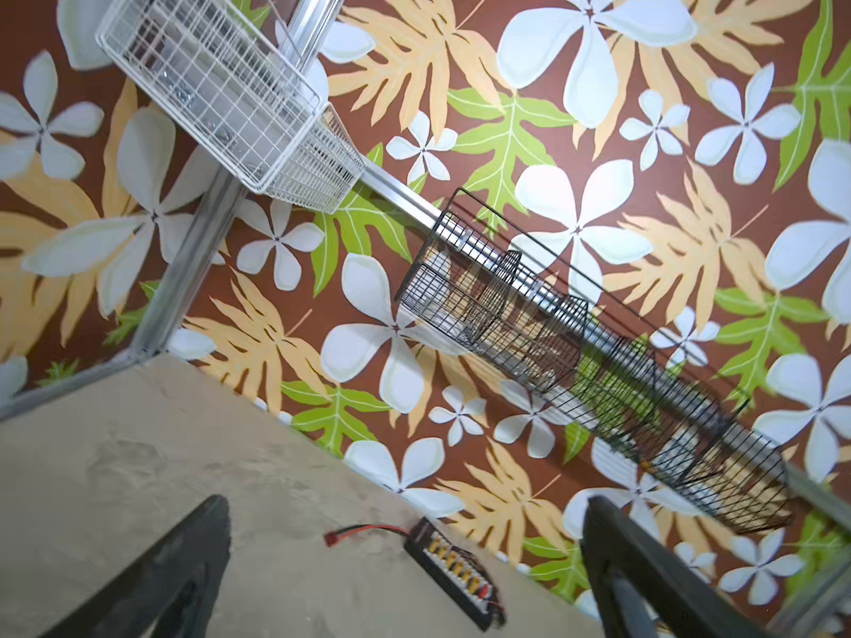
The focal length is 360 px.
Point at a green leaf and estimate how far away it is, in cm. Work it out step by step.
Position in the image: (761, 330)
Opposite edges: (760, 388), (772, 295)
Size in the image = sqrt((772 - 760)^2 + (388 - 295)^2) = 94 px
Real size: about 14.5 cm
Distance = focal length * real size / size in the image = 360 * 14.5 / 94 = 55.5 cm
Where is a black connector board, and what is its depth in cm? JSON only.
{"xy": [449, 563], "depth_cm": 50.3}
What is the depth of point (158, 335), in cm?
56.5
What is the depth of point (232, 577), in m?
0.338
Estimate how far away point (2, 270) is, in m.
0.311
